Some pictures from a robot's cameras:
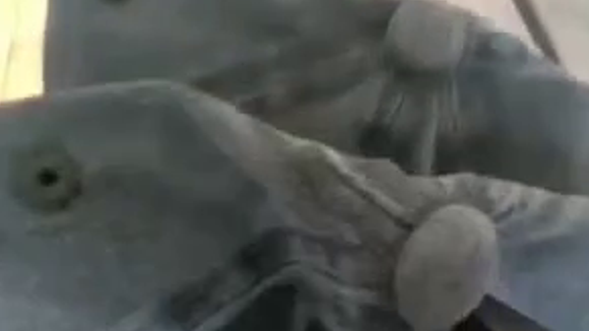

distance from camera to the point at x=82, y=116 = 0.099 m
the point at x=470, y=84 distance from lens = 0.130 m
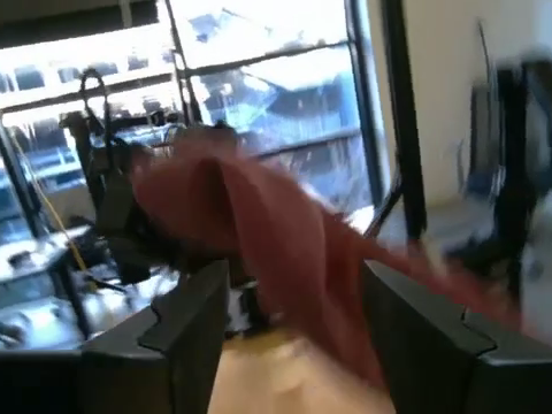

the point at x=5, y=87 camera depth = 2.831 m
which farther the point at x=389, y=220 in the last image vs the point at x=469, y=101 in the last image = The point at x=469, y=101 in the last image
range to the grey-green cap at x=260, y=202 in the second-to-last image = 0.097 m
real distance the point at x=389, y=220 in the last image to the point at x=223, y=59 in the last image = 2.964 m
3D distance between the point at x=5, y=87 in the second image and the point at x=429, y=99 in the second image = 3.254 m
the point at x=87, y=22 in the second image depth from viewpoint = 2.806 m
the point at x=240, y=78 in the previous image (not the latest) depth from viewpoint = 0.127 m
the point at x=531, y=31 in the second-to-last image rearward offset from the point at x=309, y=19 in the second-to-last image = 2.119 m
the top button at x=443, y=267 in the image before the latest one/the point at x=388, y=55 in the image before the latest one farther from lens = The point at x=388, y=55 in the image before the latest one
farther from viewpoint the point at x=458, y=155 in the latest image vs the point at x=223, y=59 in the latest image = The point at x=223, y=59 in the latest image
